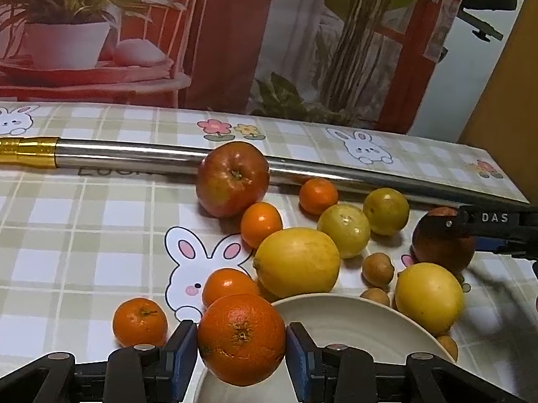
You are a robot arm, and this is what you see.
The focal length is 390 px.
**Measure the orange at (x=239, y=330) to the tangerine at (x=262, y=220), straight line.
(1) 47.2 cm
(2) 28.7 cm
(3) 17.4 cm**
3

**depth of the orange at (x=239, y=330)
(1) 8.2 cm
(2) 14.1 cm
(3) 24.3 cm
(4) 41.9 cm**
2

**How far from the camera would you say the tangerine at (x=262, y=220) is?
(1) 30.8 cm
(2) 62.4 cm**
1

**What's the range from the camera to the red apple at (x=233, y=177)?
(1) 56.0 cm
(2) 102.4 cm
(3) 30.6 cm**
3

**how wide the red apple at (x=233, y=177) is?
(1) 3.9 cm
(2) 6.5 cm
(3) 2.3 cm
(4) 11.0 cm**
2

